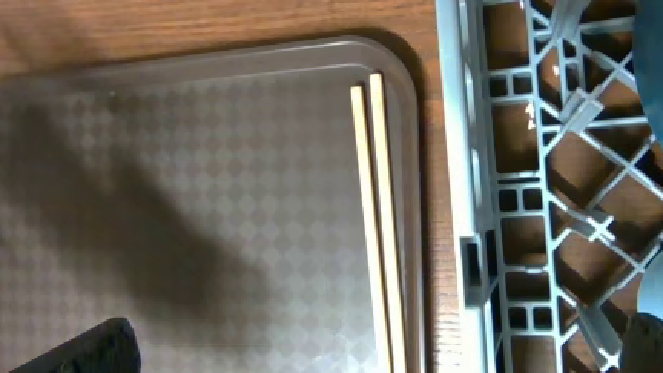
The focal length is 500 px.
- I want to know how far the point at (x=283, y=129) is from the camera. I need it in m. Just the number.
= 0.345
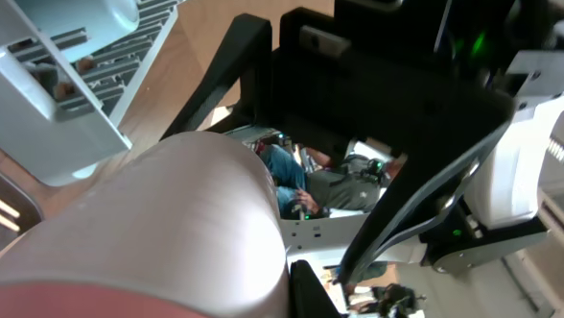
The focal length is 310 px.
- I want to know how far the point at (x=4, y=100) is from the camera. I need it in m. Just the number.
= 0.236
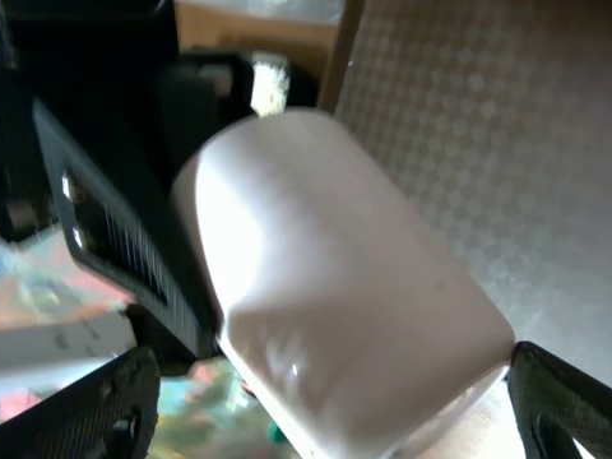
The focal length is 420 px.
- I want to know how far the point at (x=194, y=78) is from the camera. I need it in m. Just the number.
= 0.135
